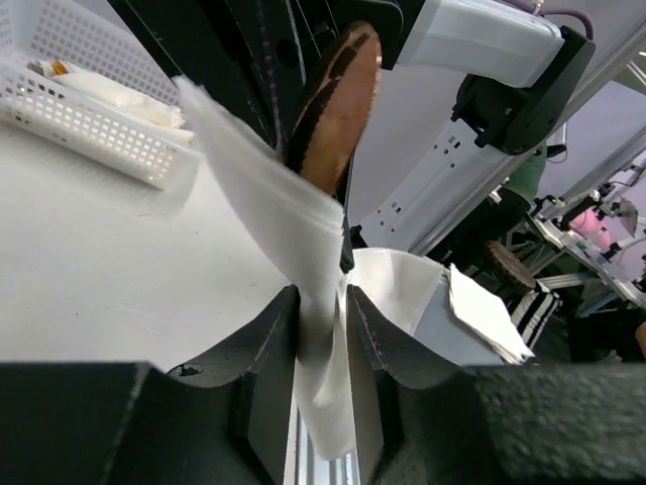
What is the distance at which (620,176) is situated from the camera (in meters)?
2.88

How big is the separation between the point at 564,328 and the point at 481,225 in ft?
6.28

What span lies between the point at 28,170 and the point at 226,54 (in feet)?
1.53

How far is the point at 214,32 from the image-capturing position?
137 mm

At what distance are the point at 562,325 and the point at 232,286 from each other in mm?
3798

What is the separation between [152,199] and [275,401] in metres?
0.53

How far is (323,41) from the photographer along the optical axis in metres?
0.16

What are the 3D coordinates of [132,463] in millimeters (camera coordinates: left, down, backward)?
(18, 20, -37)

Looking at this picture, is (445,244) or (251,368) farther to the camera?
(445,244)

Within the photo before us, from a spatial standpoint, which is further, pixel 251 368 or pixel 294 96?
pixel 294 96

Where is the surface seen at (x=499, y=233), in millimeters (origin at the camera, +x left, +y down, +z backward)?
(-1026, -88, -2333)

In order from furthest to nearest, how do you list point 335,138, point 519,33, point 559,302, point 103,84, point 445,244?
point 559,302, point 445,244, point 103,84, point 519,33, point 335,138

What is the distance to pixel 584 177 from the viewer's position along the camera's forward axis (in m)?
2.89

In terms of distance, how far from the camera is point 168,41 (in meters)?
0.14

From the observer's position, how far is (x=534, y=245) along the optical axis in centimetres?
278.6

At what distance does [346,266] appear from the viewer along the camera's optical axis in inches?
6.06

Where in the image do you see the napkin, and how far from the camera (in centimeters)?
(273,216), 10.6 centimeters

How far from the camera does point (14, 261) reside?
0.39 metres

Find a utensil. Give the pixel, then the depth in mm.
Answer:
(333, 106), 96 mm
